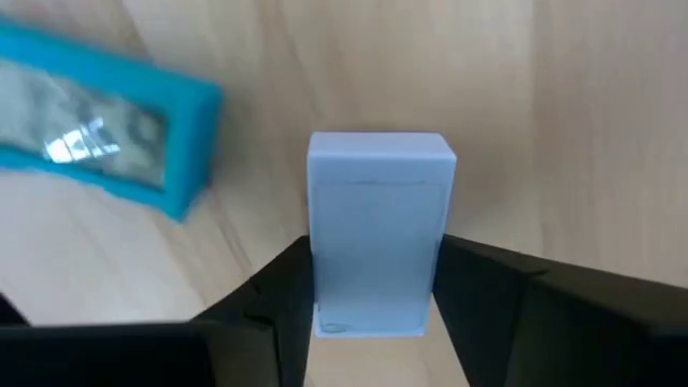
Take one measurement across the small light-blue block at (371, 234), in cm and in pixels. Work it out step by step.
Physical size ≈ 3.4 cm
Endpoints: (310, 234), (443, 234)
Size in the image = 443 - 310 = 133 px
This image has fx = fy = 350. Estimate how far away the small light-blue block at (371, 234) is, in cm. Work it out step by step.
Depth = focal length · physical size / size in the image = 350 · 3.4 / 133 = 8.9 cm
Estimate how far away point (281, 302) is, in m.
0.065
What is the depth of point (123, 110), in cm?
8.2
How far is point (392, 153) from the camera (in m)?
0.080
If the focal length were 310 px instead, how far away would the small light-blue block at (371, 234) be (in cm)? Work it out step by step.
Depth = focal length · physical size / size in the image = 310 · 3.4 / 133 = 7.9 cm
